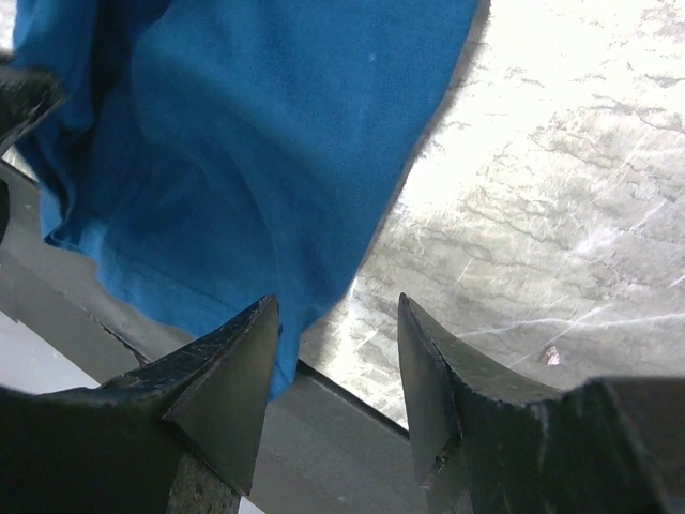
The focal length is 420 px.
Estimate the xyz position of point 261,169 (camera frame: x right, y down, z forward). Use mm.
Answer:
(-37, -35, 175)

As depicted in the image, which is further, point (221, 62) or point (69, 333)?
point (69, 333)

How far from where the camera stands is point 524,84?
0.465 ft

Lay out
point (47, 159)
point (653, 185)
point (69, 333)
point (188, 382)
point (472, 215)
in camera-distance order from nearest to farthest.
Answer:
point (188, 382) → point (653, 185) → point (472, 215) → point (47, 159) → point (69, 333)

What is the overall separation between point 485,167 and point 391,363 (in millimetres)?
98

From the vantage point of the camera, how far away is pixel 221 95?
0.169 metres

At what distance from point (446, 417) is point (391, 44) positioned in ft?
0.419

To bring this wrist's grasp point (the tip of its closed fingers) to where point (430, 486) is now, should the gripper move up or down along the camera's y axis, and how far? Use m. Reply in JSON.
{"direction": "down", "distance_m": 0.030}

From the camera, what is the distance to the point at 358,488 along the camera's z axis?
0.743 feet

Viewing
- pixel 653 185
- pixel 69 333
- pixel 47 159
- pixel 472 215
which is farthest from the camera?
pixel 69 333

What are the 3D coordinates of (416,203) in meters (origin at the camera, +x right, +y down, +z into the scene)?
(0.026, -0.020, 0.170)

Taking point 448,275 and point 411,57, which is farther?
point 448,275

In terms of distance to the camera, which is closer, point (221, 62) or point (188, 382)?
point (188, 382)

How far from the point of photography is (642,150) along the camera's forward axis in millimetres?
133

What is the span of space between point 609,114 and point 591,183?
23 millimetres

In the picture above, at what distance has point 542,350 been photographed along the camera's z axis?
16.5 centimetres

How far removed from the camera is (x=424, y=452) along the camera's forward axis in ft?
0.302

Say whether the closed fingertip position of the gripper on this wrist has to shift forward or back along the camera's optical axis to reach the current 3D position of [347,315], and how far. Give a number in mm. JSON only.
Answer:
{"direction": "forward", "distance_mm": 51}

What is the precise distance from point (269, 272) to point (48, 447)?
0.153 meters

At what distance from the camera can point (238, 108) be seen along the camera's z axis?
168 mm

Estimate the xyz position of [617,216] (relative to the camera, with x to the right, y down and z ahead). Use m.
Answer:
(0.090, -0.013, 0.142)

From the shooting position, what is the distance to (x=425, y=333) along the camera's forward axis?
105 millimetres

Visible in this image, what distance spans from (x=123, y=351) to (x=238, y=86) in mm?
203

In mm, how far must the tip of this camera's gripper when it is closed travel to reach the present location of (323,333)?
64

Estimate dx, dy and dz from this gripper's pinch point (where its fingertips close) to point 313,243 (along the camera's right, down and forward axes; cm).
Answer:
(-1.1, -2.3, 3.1)

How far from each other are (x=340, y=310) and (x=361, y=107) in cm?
9.3

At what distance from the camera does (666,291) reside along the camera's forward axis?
14.2 cm
